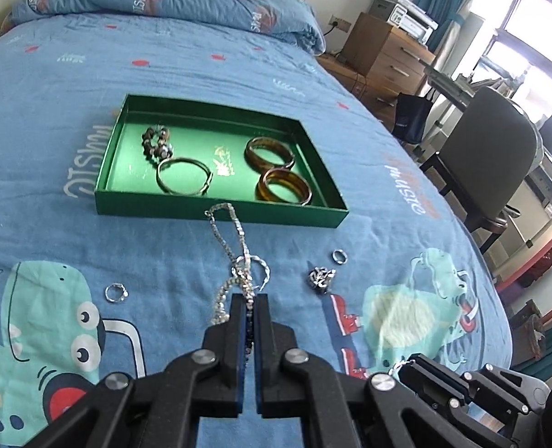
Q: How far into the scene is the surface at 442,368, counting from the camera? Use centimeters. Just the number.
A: 15.2
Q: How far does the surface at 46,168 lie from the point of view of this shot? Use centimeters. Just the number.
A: 25.2
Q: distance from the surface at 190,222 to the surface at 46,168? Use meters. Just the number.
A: 0.199
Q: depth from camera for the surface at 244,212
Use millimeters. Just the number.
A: 306
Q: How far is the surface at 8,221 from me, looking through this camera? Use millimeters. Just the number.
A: 195
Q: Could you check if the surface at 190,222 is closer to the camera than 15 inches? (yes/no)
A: yes
